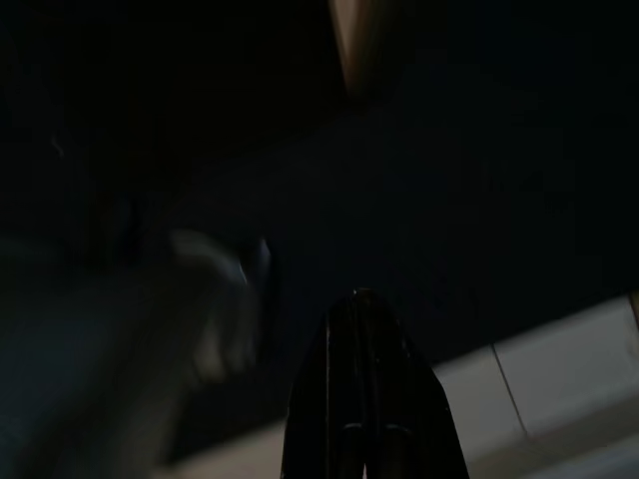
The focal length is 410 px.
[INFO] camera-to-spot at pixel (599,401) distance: 23.0 inches
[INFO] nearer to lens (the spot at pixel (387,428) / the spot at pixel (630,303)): The spot at pixel (387,428)
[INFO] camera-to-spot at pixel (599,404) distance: 22.8 inches
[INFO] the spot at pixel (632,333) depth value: 23.4 inches
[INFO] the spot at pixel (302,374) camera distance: 3.2 inches
